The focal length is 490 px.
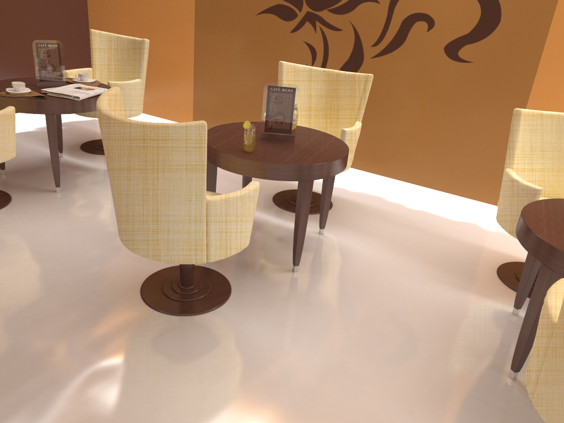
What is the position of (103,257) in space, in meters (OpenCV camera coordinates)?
(-1.04, 0.27, 2.83)

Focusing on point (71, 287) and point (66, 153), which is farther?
point (66, 153)

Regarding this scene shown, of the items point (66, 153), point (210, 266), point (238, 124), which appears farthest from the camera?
point (66, 153)

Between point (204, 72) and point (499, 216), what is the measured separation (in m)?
3.22

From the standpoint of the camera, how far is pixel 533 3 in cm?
335

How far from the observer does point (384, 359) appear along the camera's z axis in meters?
2.25

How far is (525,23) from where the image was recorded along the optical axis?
3.41 m

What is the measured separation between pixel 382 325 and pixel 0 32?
452 centimetres

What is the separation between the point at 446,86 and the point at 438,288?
1.74 meters

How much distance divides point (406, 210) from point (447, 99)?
93 centimetres

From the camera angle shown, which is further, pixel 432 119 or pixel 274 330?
pixel 432 119

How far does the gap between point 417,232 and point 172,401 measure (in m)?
2.24

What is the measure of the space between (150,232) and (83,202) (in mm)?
1609

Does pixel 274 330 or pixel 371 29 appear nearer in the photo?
pixel 274 330

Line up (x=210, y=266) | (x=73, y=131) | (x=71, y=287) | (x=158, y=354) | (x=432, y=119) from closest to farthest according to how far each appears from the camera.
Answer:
(x=158, y=354)
(x=71, y=287)
(x=210, y=266)
(x=432, y=119)
(x=73, y=131)

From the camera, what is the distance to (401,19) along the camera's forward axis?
12.5ft

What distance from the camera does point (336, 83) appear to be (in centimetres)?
377

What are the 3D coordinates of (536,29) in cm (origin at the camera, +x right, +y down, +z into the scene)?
(177, -126, 339)

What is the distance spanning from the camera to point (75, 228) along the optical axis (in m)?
3.12

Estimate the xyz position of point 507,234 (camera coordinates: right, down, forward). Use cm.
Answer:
(168, 17, 365)

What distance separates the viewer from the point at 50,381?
76.7 inches

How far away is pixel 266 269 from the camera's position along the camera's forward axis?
288 centimetres

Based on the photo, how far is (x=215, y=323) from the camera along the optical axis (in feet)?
7.79
